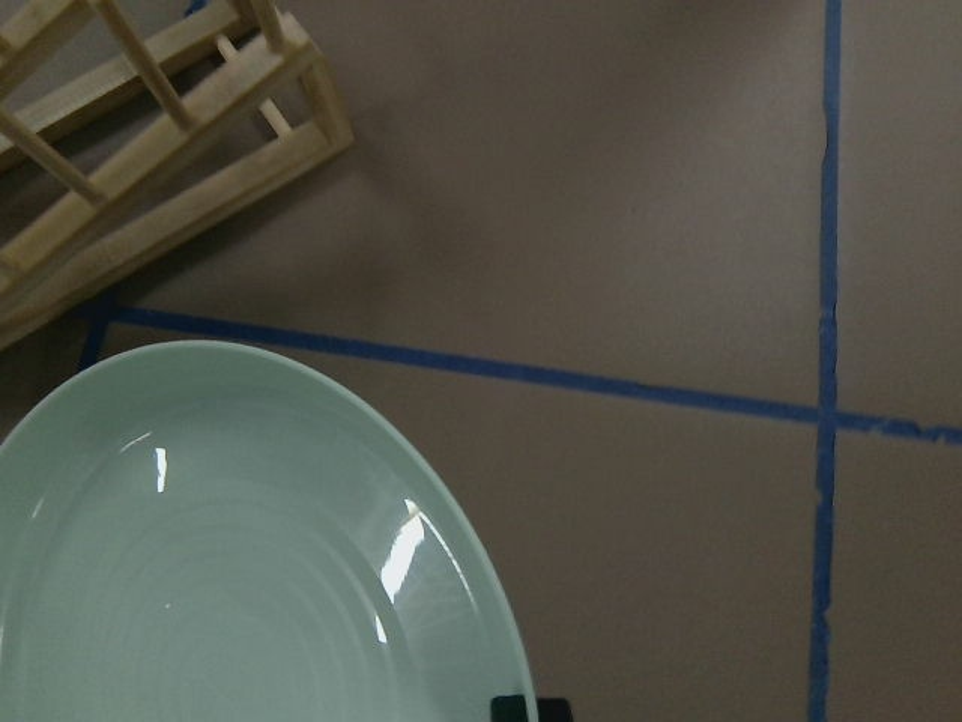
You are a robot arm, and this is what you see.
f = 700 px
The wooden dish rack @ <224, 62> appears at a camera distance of 43.2 cm.
